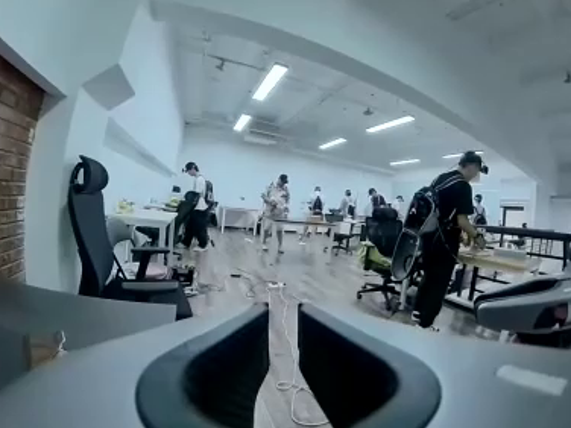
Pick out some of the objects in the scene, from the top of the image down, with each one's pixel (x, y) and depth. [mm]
ceiling light: [277, 72]; 2780 mm
white table: [249, 216]; 4884 mm
white table: [163, 220]; 2058 mm
black office chair: [384, 228]; 2596 mm
black office chair: [340, 242]; 4404 mm
black office chair: [102, 275]; 859 mm

